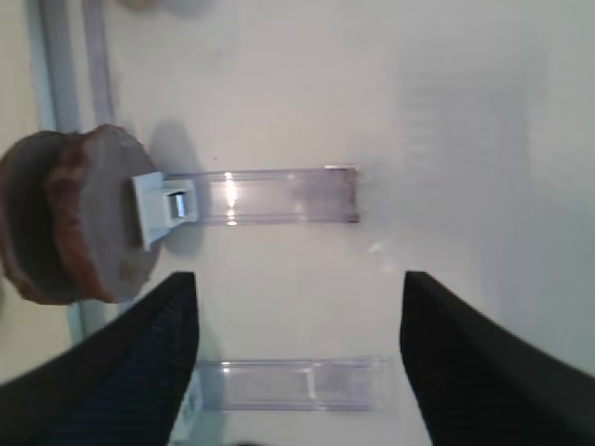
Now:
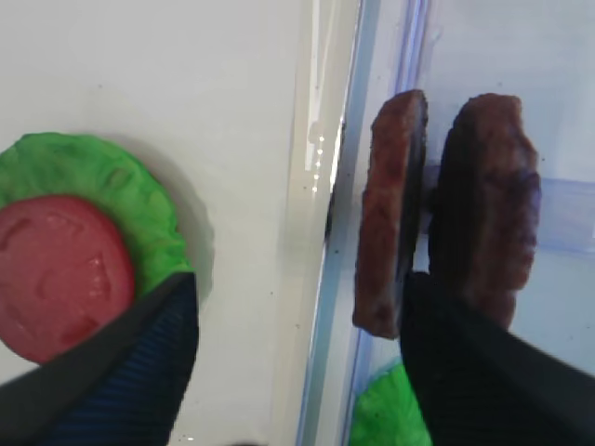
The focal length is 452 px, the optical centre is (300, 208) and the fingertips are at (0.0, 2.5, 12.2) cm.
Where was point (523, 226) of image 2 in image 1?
[65, 215]
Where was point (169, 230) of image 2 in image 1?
out of view
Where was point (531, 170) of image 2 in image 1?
[70, 178]
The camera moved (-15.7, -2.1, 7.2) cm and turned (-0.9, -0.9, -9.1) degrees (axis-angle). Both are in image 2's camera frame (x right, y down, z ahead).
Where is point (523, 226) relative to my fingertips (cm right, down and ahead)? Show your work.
Same point in image 1: (65, 215)
Lens distortion: small
Corrected for the turn = (65, 215) rotated by (0.9, 0.9, 9.1) degrees = (76, 171)
Shift in x = 76 - 523 = -447 px
Pixels from centre = 76 - 300 = -224 px
Depth = (focal length * move right - pixels from centre * move ahead) / shift = (452 * (-15.7) - (-224) * 7.2) / (-447) = (-7096.4 - (-1612.8)) / (-447) = -5483.6 / (-447) = 12.3 cm
Right of the camera = (x - centre x) * depth / focal length = (523 - 300) * 12.3 / 452 = 6.1 cm
Down from the camera = (y - centre y) * depth / focal length = (226 - 208) * 12.3 / 452 = 0.5 cm
From the fingertips = (right, down, depth) - fingertips = (6.1, 0.5, 12.3) - (0.0, 2.5, 12.2) = (6.1, -2.0, 0.1) cm
Would closing now pinch that exact spot? no
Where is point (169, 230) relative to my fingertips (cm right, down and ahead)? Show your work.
Same point in image 1: out of view, so can't triangulate
Estimated depth ≈ 21.2 cm
Right of the camera = (x - centre x) * depth / focal length = (169 - 300) * 21.2 / 452 = -6.1 cm
Down from the camera = (y - centre y) * depth / focal length = (230 - 208) * 21.2 / 452 = 1.0 cm
From the fingertips = (right, down, depth) - fingertips = (-6.1, 1.0, 21.2) - (0.0, 2.5, 12.2) = (-6.1, -1.5, 9.0) cm
Would closing now pinch that exact spot? no
